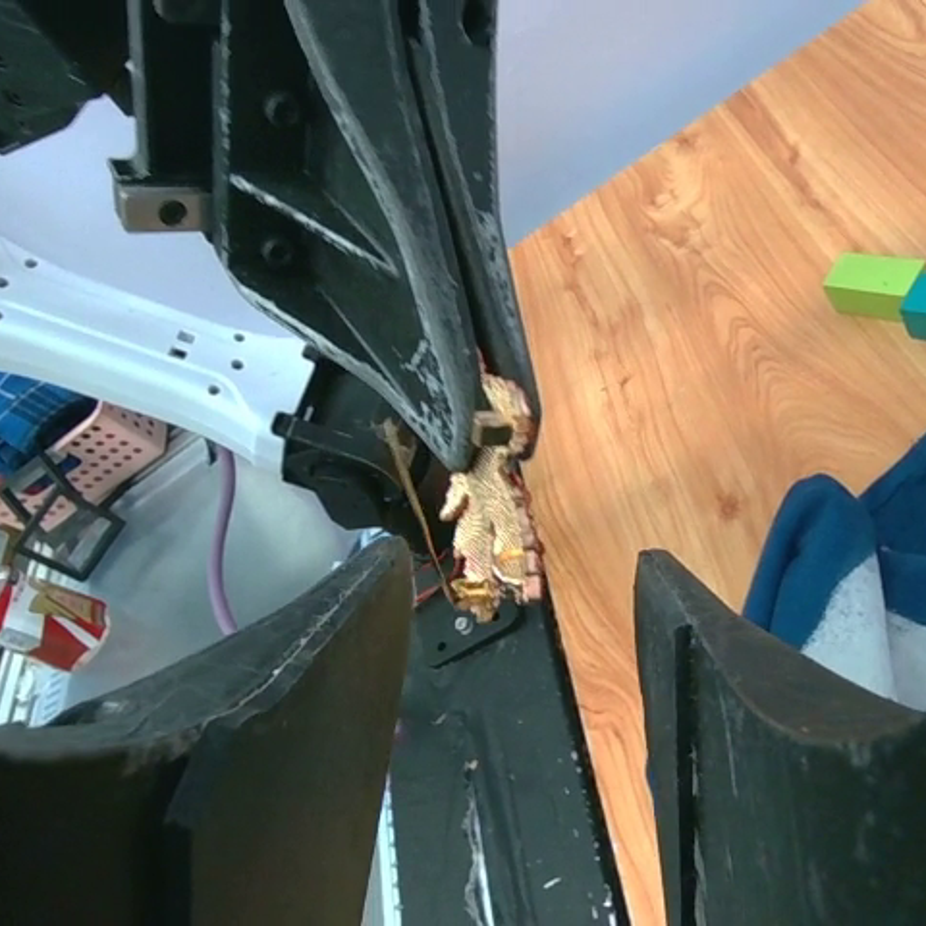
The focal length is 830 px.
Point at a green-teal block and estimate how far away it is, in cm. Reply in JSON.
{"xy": [871, 280], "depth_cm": 44.4}
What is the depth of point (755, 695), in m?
0.08
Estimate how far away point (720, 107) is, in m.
0.65
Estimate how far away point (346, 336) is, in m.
0.17
